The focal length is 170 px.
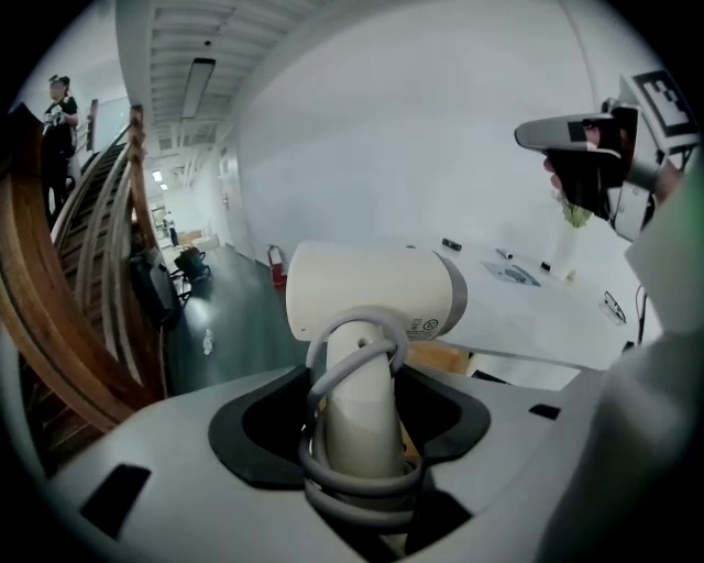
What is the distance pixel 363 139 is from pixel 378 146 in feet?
0.356

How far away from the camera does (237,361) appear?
0.925 meters

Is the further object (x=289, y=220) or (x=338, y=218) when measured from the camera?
(x=289, y=220)

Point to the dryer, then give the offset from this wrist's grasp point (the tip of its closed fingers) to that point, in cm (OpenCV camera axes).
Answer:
[374,291], offset (0.6, -4.8, -0.7)

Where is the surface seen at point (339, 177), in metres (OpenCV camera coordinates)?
(-0.077, -0.633, 0.898)

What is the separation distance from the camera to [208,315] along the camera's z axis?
1.296m

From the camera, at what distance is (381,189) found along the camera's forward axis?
2.544 ft

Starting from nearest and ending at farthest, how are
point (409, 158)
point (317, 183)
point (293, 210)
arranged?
point (409, 158), point (317, 183), point (293, 210)

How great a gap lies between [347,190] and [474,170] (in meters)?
0.662

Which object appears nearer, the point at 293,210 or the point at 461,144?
the point at 461,144

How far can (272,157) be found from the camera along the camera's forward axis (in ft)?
3.980

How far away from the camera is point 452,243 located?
495 mm

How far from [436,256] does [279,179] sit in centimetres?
160.3

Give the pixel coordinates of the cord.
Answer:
(358, 484)

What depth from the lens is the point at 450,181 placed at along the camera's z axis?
56.6 cm

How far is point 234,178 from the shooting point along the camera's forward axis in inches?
72.90

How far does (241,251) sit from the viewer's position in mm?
2640

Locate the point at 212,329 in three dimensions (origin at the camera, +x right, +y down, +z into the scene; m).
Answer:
(-1.183, 0.394, 1.145)

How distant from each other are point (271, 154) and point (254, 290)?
1.392 m
